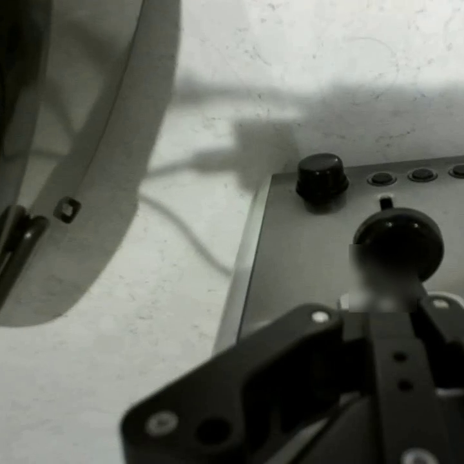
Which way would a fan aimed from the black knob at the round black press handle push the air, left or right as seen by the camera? right
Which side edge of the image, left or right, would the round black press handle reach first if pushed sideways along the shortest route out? right
